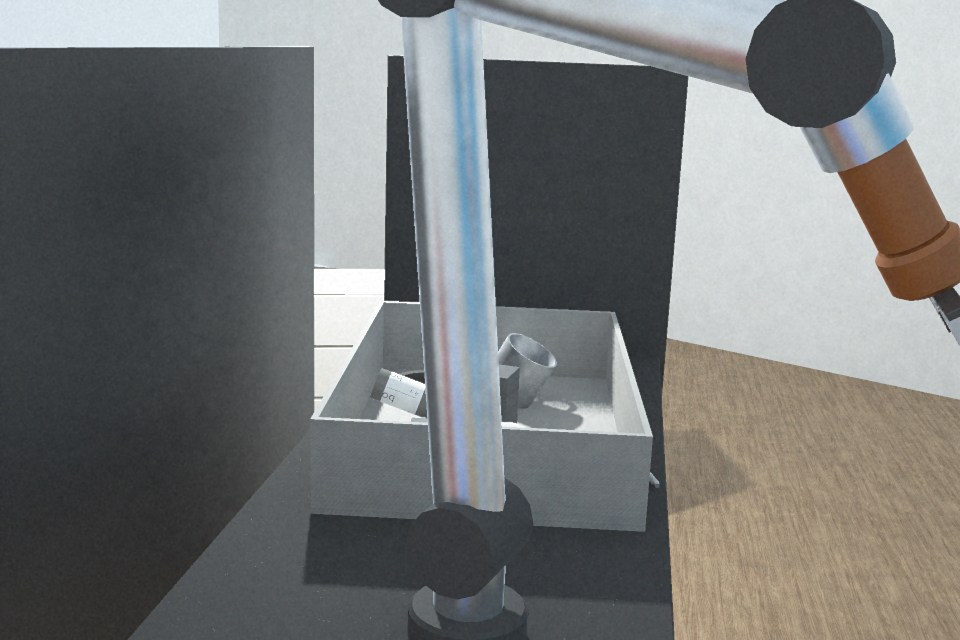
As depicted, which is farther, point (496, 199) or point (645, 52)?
point (496, 199)

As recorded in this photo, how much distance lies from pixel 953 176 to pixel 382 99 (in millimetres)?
2908

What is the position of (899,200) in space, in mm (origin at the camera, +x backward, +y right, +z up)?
(-753, 290, 83)

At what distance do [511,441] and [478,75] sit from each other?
0.497 metres

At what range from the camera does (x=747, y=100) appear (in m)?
4.564

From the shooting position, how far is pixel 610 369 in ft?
5.845

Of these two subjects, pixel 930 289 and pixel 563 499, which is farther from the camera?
pixel 563 499

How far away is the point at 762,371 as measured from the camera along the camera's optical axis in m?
4.533

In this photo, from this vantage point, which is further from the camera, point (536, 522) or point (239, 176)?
point (239, 176)

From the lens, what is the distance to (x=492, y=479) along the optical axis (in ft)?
3.235

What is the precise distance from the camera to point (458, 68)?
90.4 cm

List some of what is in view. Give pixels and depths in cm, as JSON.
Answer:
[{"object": "mug", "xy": [528, 369], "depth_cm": 165.1}]

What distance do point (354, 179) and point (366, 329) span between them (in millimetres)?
4430

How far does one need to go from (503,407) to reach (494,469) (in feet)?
1.875

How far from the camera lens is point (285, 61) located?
1.832 metres

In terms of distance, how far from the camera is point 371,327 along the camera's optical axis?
1.709 meters

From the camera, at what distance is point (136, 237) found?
1.325 meters

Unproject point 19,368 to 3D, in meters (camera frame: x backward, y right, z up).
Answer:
(-1.087, -0.460, -0.048)
